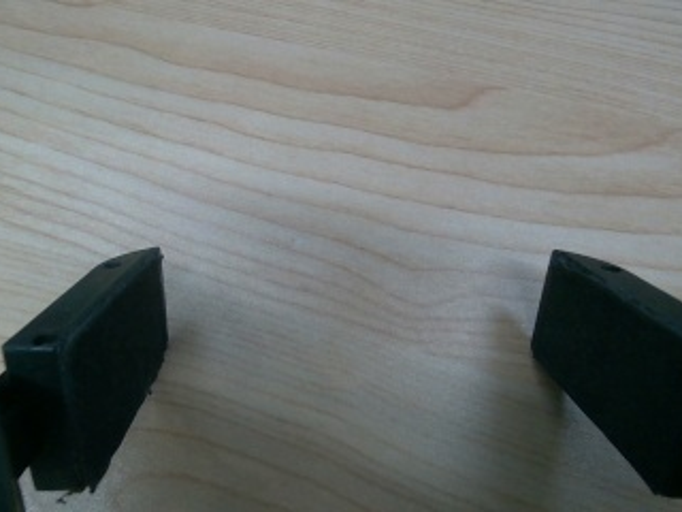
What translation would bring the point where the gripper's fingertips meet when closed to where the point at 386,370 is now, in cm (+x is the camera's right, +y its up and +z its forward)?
(1.0, -1.6, -1.1)

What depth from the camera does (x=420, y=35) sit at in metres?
0.152

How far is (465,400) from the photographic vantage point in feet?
0.329

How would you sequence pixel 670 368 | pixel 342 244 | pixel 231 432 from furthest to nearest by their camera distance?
pixel 342 244 > pixel 231 432 > pixel 670 368

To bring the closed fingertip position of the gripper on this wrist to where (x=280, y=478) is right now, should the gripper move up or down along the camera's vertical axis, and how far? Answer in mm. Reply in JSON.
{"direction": "down", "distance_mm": 35}

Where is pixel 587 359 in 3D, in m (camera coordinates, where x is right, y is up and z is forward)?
(0.041, -0.017, 0.080)

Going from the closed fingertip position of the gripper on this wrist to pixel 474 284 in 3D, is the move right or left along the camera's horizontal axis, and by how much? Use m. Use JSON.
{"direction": "right", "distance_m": 0.032}

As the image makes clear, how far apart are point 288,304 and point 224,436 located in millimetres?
32

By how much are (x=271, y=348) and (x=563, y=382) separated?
0.058 meters

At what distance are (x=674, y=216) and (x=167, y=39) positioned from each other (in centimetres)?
15.5

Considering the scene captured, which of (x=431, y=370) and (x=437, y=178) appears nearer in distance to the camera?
(x=431, y=370)

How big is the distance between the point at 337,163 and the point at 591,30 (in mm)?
99

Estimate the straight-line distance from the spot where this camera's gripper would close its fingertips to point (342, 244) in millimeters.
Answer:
12

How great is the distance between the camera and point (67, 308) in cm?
6.5

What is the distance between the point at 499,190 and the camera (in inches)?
4.93

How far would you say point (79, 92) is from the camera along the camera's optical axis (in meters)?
0.133

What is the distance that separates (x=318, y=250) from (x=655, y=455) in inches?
2.90

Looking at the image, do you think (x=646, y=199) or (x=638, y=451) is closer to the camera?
(x=638, y=451)

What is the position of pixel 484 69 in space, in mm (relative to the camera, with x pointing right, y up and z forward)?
(44, 57, 146)

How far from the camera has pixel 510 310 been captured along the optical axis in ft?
0.362

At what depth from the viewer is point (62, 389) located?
0.057 meters

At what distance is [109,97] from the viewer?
0.437 feet

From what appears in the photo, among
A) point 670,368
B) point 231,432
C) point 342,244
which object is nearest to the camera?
point 670,368

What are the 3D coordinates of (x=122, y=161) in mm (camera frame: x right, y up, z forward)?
(-60, 26, 123)

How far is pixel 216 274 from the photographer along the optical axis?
109 mm

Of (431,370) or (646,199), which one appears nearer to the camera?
(431,370)

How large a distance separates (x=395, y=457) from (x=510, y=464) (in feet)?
0.075
